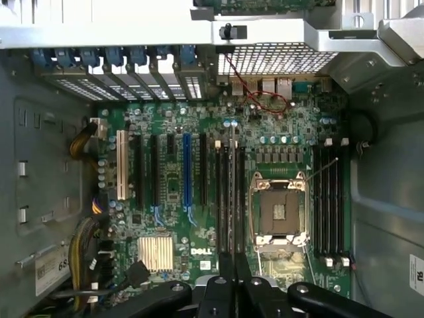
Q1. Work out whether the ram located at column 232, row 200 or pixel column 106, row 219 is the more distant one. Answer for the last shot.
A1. ram located at column 232, row 200

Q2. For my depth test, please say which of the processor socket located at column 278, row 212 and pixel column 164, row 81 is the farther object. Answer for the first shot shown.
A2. processor socket located at column 278, row 212

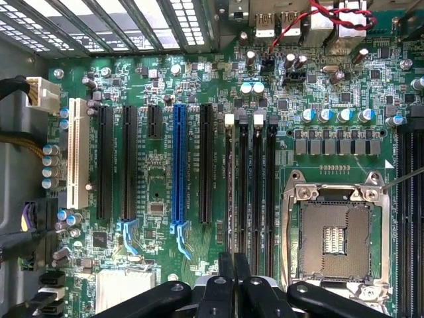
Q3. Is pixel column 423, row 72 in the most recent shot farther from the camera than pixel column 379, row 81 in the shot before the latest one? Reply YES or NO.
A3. NO

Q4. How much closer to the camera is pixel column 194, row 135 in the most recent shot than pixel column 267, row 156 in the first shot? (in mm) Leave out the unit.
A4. 123

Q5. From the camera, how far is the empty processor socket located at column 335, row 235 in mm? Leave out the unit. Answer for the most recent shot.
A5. 192

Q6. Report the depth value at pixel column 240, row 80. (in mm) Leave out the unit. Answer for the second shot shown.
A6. 202

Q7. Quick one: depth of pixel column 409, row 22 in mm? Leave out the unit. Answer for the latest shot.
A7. 180

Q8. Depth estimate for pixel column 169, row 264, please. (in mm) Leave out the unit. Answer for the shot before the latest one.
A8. 329

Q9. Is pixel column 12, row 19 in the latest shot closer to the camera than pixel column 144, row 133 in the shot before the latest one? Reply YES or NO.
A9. YES

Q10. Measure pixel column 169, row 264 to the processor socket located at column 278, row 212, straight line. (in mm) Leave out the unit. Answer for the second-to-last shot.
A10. 153

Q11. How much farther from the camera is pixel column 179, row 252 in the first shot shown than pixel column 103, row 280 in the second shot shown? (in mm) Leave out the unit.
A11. 136

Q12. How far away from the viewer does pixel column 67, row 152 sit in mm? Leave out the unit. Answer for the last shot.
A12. 214

